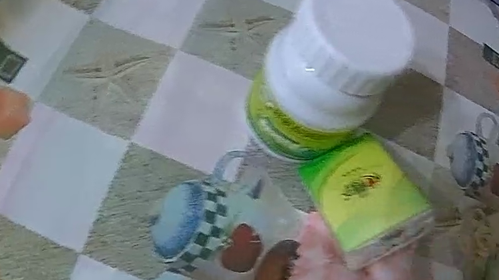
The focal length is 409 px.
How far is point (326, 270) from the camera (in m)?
0.189
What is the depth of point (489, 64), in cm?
30.2
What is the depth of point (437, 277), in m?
0.236
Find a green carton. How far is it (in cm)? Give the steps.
Pixel: (363, 197)
Opposite edges: (323, 220), (410, 178)
Size in the image = √((410 - 323)² + (220 - 178)²) = 97 px
Real size ≈ 4.7 cm
Depth = focal length × real size / size in the image = 409 × 4.7 / 97 = 19.8 cm
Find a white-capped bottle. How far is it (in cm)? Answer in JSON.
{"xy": [326, 64], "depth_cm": 14.7}
